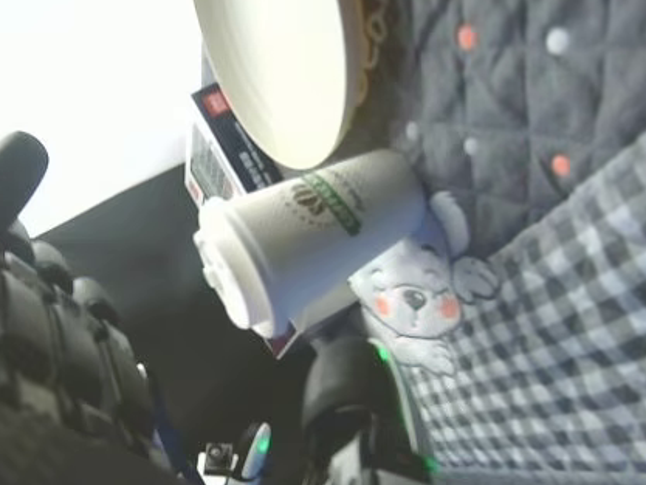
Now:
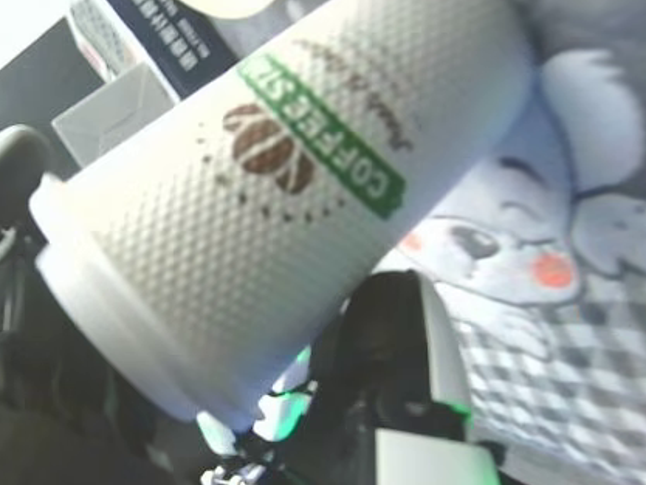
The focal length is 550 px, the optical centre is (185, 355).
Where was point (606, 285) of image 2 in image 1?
[469, 309]
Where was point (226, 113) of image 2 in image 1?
[293, 185]
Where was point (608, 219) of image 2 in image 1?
[464, 270]
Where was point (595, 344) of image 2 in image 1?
[471, 349]
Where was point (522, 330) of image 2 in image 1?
[442, 356]
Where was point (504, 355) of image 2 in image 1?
[435, 382]
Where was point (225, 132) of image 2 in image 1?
[291, 191]
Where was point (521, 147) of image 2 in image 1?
[428, 238]
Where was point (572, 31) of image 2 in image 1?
[437, 184]
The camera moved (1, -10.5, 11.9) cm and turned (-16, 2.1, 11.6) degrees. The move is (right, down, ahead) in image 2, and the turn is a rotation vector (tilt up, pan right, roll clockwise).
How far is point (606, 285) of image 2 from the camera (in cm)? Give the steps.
Match in image 1: (469, 309)
Lens distortion: too large to triangulate
Estimated depth ≈ 13.2 cm
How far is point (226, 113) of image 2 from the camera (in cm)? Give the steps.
Match in image 1: (293, 185)
Lens distortion: small
Corrected for the turn = (293, 185) rotated by (16, -2.1, -11.6) degrees = (228, -22)
Parallax in y = -22 − 113 = -135 px
Pixels from centre = -22 − 355 = -377 px
Depth = (focal length × move down − pixels from centre × move ahead) / parallax = (550 × (-10.5) − (-377) × 11.9) / (-135) = (-5775 − (-4486.3)) / (-135) = -1288.7 / (-135) = 9.5 cm
